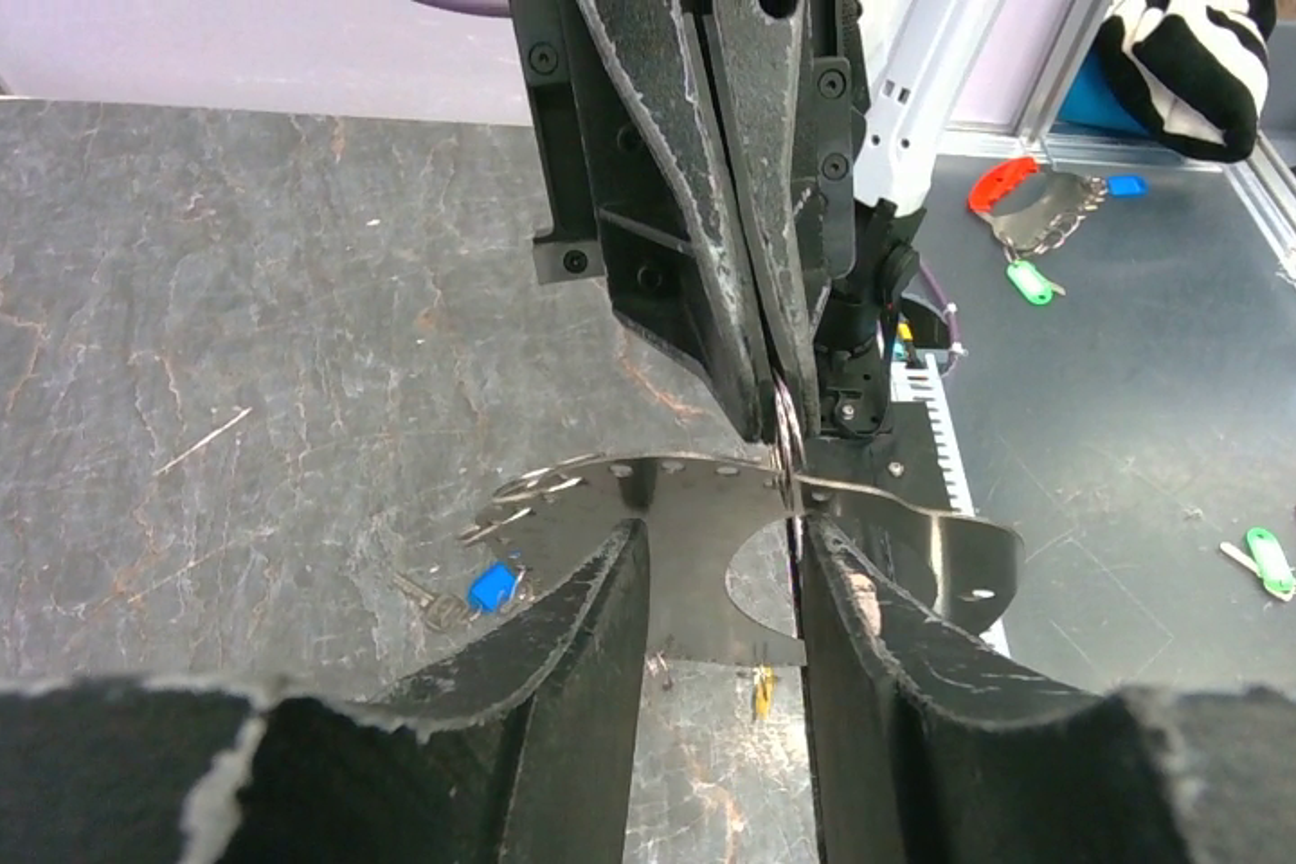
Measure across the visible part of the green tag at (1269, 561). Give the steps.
True size ≈ 5.1 cm
Edge pixels: (1253, 528), (1288, 597)
Size in pixels = √((1288 − 1253)² + (597 − 528)²) = 77 px
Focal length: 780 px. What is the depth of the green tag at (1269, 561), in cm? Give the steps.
Distance = focal length × true size ÷ size in pixels = 780 × 5.1 ÷ 77 = 51.7 cm
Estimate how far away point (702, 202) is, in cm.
12.8
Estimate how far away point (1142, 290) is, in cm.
69.7
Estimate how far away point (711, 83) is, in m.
0.140
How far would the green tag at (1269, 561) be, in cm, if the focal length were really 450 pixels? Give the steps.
Distance = focal length × true size ÷ size in pixels = 450 × 5.1 ÷ 77 = 29.8 cm
